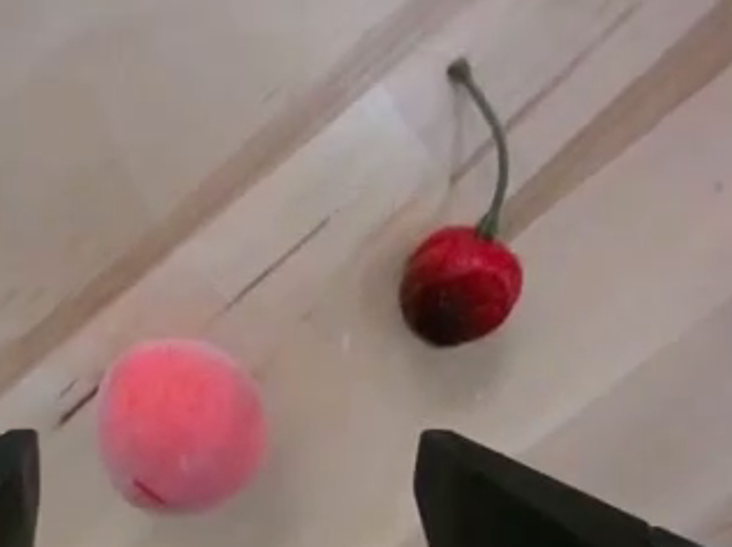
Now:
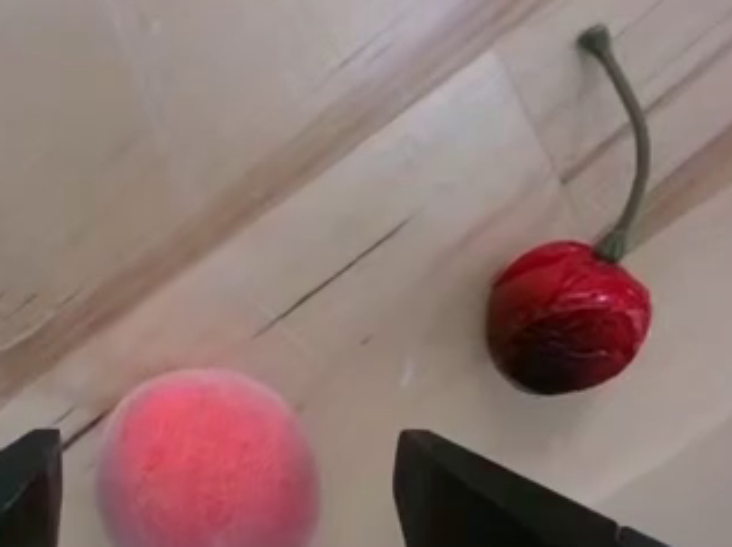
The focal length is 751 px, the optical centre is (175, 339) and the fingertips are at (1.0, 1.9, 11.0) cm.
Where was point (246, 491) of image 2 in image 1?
[211, 438]
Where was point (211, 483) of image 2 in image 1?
[184, 433]
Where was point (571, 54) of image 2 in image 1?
[444, 80]
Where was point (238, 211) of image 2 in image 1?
[196, 216]
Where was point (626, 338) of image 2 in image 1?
[501, 292]
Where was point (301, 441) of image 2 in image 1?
[255, 398]
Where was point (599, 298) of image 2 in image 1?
[475, 264]
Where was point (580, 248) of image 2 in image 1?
[466, 230]
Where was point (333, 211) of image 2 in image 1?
[272, 211]
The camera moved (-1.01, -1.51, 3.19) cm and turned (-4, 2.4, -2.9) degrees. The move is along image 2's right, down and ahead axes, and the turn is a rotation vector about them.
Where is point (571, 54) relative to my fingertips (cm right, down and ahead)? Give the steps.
Match in image 1: (444, 80)
Lens distortion: small
Without the rotation = (444, 80) rotated by (4, -2.4, 2.9) degrees = (430, 38)
Shift in x = 430 - 571 = -141 px
Pixels from centre = 430 - 175 = 255 px
Depth = (focal length × move right - pixels from centre × move ahead) / shift = (751 × (-1.01) - 255 × 3.19) / (-141) = (-758.51 - 813.45) / (-141) = -1571.96 / (-141) = 11.1 cm
Right of the camera = (x - centre x) × depth / focal length = (571 - 175) × 11.1 / 751 = 5.9 cm
Down from the camera = (y - centre y) × depth / focal length = (54 - 339) × 11.1 / 751 = -4.2 cm
From the fingertips = (right, down, depth) - fingertips = (5.9, -4.2, 11.1) - (1.0, 1.9, 11.0) = (4.9, -6.1, 0.1) cm
Between the fingers? no
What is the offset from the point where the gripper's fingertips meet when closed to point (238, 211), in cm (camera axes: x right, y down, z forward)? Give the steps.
Match in image 1: (196, 216)
Lens distortion: small
Without the rotation = (196, 216) rotated by (4, -2.4, 2.9) degrees = (172, 162)
Shift in x = 172 - 238 = -66 px
Pixels from centre = 172 - 175 = -3 px
Depth = (focal length × move right - pixels from centre × move ahead) / shift = (751 × (-1.01) - (-3) × 3.19) / (-66) = (-758.51 - (-9.57)) / (-66) = -748.94 / (-66) = 11.3 cm
Right of the camera = (x - centre x) × depth / focal length = (238 - 175) × 11.3 / 751 = 0.9 cm
Down from the camera = (y - centre y) × depth / focal length = (211 - 339) × 11.3 / 751 = -1.9 cm
From the fingertips = (right, down, depth) - fingertips = (0.9, -1.9, 11.3) - (1.0, 1.9, 11.0) = (-0.1, -3.8, 0.3) cm
Between the fingers? no
